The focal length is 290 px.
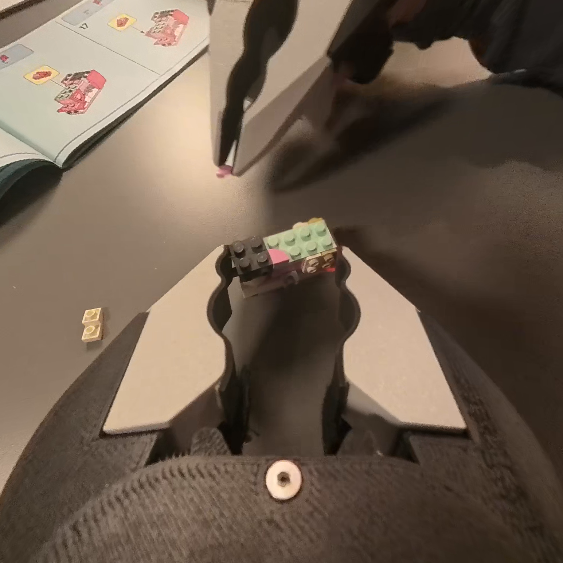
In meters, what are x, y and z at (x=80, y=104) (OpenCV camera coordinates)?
(-0.142, -0.125, 0.210)

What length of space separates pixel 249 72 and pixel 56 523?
168 mm

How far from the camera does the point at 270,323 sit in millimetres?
158

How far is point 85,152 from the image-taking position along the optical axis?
198mm

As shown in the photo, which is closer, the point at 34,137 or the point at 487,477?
the point at 487,477

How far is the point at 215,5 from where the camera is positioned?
5.21 inches

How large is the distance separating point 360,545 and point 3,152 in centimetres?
24.0

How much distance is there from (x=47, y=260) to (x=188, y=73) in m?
0.17

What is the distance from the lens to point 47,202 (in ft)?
0.60

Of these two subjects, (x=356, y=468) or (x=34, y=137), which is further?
(x=34, y=137)

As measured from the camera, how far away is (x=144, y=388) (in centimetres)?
7.0

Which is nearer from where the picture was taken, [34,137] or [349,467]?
[349,467]

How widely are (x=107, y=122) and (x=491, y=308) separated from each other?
27.0 cm

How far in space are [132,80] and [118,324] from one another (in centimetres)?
18.7

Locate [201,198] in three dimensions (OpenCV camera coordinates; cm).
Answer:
(-5.0, -5.3, 18.6)

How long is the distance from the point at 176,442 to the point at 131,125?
21.9 centimetres

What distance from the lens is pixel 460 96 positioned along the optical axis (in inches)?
8.68

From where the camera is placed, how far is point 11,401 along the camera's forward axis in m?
0.14

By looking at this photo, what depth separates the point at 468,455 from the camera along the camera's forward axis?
0.06 metres

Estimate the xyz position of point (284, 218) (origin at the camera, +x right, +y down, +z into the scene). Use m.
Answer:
(0.002, -0.039, 0.181)

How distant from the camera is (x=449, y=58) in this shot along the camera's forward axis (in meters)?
0.23
